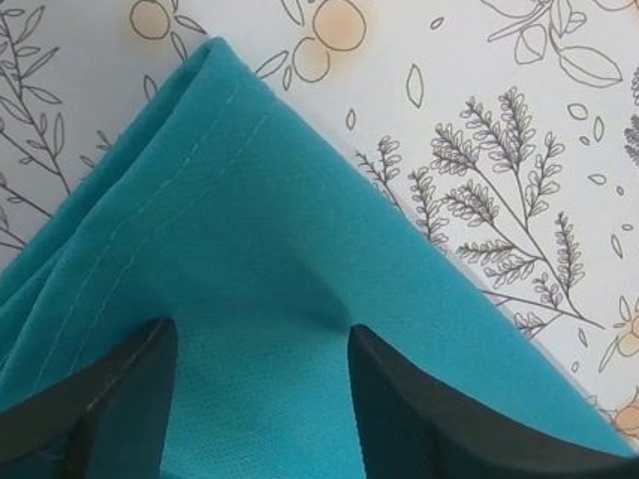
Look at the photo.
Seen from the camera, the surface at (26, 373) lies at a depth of 0.136m.
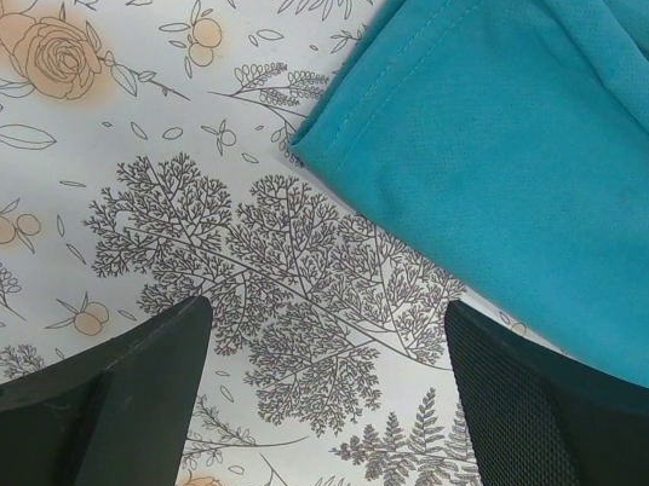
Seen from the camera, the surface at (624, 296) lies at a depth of 0.204m.
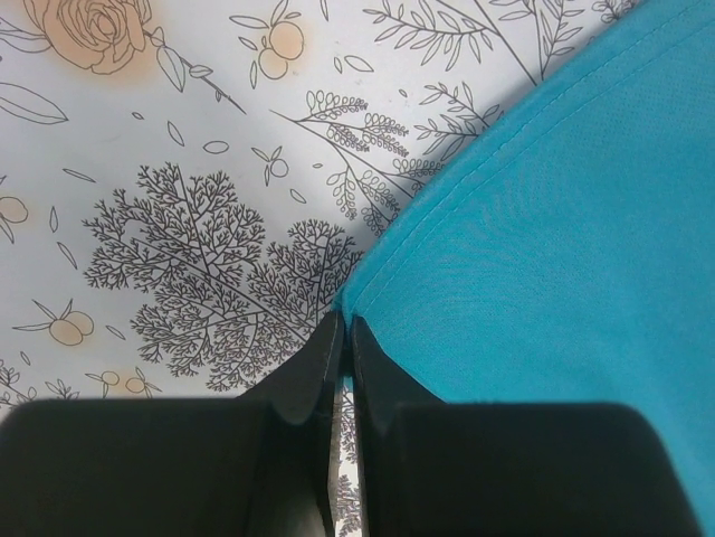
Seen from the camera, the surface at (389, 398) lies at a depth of 0.078m.
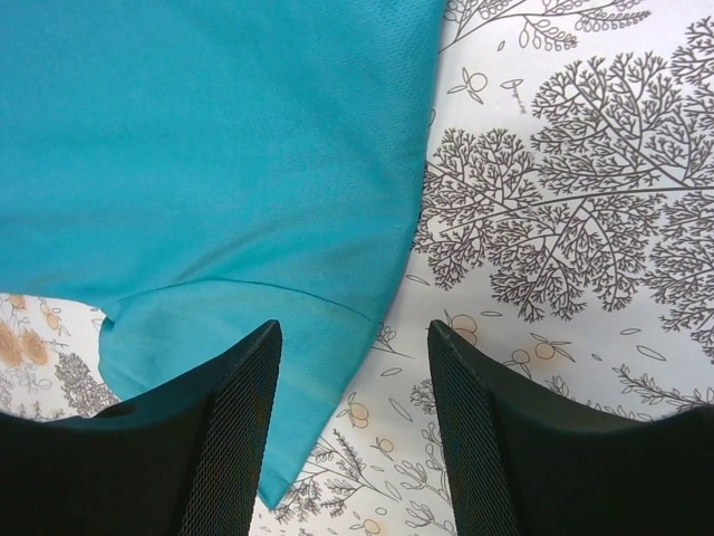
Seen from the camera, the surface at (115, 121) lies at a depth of 0.219m.
